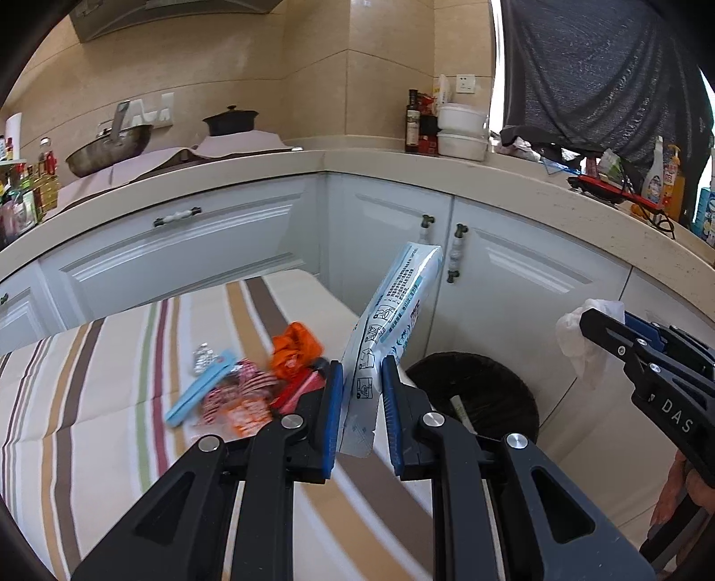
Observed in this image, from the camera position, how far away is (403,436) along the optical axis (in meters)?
0.073

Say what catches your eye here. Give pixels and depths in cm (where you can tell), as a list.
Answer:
- tissue (570,330): 13.4 cm
- striped tablecloth (112,402)
- orange wrapper (295,344): 23.8 cm
- blue strip (197,398): 18.3 cm
- bin (474,398): 52.2 cm

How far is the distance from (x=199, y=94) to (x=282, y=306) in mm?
1055

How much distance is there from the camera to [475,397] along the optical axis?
1.709 feet

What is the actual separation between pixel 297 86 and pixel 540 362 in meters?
1.207

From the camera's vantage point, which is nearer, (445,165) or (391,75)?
(445,165)

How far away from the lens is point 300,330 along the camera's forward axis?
24.1 cm

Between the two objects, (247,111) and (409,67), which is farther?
(409,67)

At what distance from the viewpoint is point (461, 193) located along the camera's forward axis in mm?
418

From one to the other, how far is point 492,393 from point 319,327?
0.400m

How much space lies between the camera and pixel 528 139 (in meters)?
0.639

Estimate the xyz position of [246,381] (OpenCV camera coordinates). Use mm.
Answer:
(-90, 64, 194)

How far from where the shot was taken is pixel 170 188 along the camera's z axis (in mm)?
442

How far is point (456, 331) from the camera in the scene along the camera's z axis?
563 mm

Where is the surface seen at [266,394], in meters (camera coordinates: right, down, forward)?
(-0.072, 0.072, 0.192)

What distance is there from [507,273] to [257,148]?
0.686 meters

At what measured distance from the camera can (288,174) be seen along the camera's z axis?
2.079 feet

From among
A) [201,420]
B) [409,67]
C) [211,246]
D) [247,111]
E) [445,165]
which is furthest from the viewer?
[409,67]
